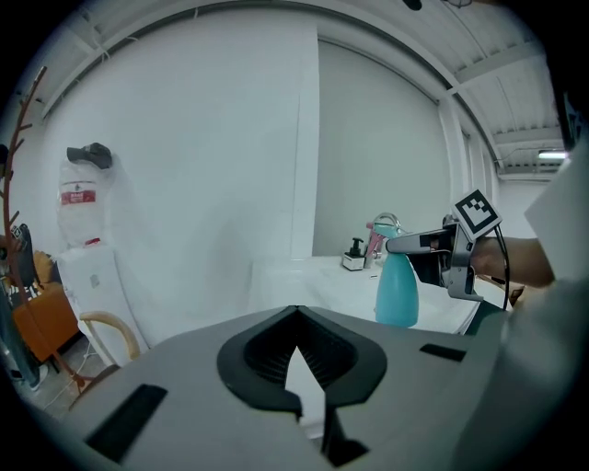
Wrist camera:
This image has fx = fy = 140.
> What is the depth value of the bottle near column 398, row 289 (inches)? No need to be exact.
8 in
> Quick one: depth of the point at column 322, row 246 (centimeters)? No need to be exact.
77 cm
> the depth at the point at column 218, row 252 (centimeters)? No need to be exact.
53 cm
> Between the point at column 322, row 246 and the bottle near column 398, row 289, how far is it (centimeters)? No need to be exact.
57 cm
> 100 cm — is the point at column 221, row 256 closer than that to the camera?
yes
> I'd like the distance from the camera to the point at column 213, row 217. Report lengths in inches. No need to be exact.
20 in
